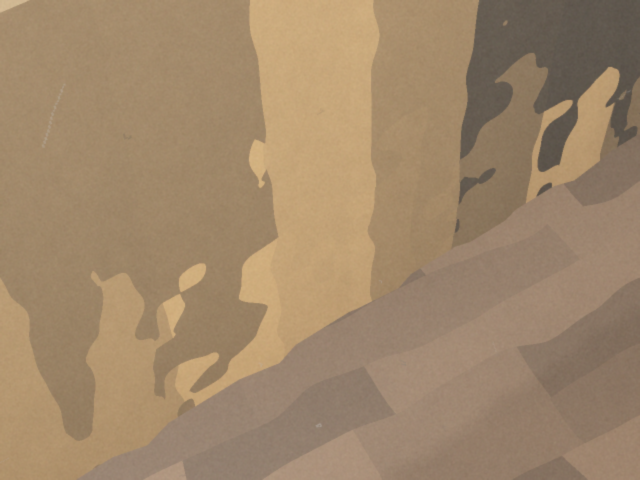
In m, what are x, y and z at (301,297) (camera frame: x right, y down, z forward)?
(-0.006, 0.019, 0.362)

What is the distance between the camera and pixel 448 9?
0.31 meters

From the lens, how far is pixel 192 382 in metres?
0.35

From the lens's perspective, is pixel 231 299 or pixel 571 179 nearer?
pixel 231 299

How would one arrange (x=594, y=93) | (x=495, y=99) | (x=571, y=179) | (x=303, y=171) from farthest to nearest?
(x=571, y=179), (x=594, y=93), (x=495, y=99), (x=303, y=171)

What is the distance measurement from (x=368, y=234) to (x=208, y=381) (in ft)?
0.24

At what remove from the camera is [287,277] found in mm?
346

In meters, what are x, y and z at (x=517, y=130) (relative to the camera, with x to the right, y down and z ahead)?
(0.069, -0.038, 0.376)

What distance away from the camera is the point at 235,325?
34.8 centimetres

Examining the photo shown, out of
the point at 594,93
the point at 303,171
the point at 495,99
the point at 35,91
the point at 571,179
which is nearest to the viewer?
the point at 35,91

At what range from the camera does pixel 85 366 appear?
314mm

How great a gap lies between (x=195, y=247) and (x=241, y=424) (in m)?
0.14

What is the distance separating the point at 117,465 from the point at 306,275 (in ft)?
0.41

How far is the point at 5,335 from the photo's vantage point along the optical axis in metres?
0.28

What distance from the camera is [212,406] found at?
435 mm

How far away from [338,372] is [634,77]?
6.47 inches

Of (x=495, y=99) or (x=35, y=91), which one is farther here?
(x=495, y=99)

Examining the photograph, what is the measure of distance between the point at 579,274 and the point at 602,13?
146 millimetres

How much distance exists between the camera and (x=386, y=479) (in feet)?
1.36

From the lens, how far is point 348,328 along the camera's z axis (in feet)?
1.50

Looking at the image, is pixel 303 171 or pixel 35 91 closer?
pixel 35 91

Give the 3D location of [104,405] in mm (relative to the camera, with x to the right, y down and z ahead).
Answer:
(-66, 51, 332)
